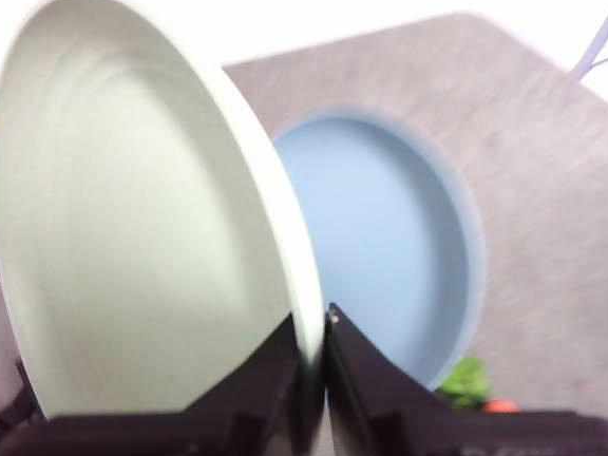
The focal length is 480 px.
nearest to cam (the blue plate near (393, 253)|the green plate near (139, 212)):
the green plate
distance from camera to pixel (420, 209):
29.2 centimeters
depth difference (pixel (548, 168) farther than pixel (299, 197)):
23.8 centimeters
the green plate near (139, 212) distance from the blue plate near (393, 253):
17.9 centimeters
